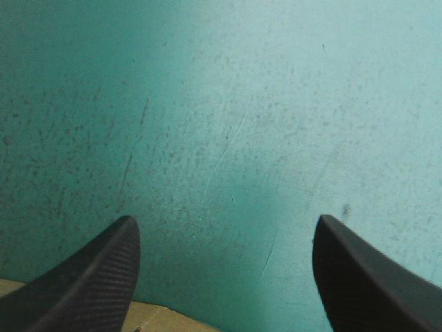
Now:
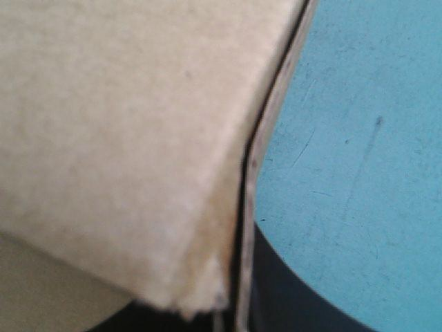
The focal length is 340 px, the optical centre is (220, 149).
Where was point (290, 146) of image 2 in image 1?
[253, 256]
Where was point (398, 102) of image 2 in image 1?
[364, 183]
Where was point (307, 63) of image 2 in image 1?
[257, 157]
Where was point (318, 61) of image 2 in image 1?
[268, 152]
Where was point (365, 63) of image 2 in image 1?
[321, 144]
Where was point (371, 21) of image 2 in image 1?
[321, 90]
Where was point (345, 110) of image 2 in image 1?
[306, 203]
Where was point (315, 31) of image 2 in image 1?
[259, 116]
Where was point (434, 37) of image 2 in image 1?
[397, 93]
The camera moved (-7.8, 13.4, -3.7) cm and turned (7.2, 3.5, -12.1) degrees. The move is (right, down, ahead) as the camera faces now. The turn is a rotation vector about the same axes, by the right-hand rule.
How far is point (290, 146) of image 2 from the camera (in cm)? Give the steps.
Match in image 1: (253, 256)
Lens distortion: small
With the camera's turn undone = (253, 256) rotated by (-7.2, -3.5, 12.1) degrees = (205, 307)
Disparity in y = 307 − 146 = 161 px
Pixels from centre = 307 − 149 = 158 px
Depth = (focal length × move down − pixels from centre × move ahead) / disparity = (340 × 13.4 − 158 × (-3.7)) / 161 = (4556 − (-584.6)) / 161 = 5140.6 / 161 = 31.9 cm
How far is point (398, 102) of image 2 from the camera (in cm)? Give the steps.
Match in image 1: (364, 183)
Lens distortion: small
With the camera's turn undone = (364, 183) rotated by (-7.2, -3.5, 12.1) degrees = (329, 253)
Disparity in y = 253 − 102 = 151 px
Pixels from centre = 253 − 149 = 104 px
Depth = (focal length × move down − pixels from centre × move ahead) / disparity = (340 × 13.4 − 104 × (-3.7)) / 151 = (4556 − (-384.8)) / 151 = 4940.8 / 151 = 32.7 cm
